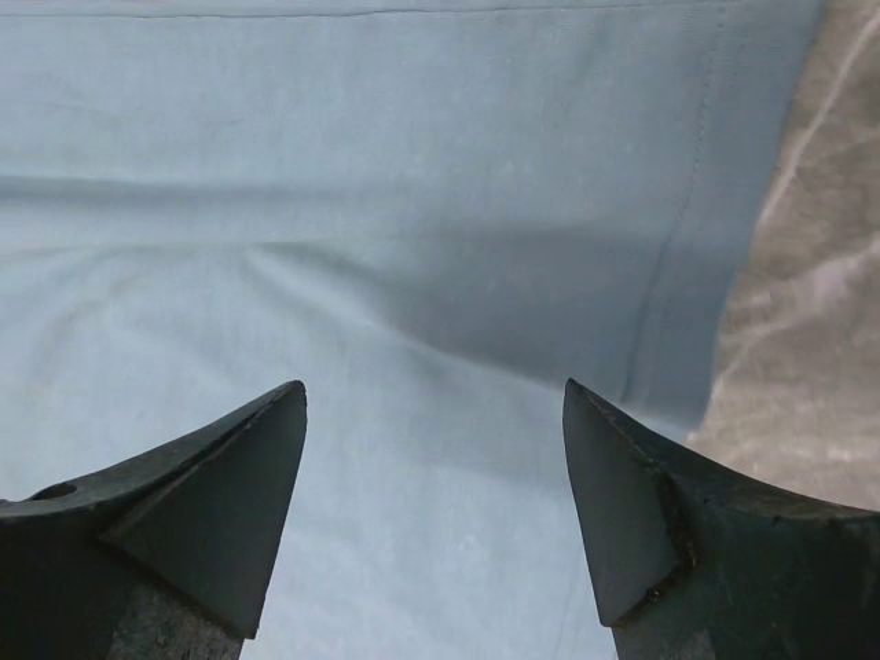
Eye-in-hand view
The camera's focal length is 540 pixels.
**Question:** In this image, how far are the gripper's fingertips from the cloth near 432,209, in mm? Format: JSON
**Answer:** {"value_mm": 57}

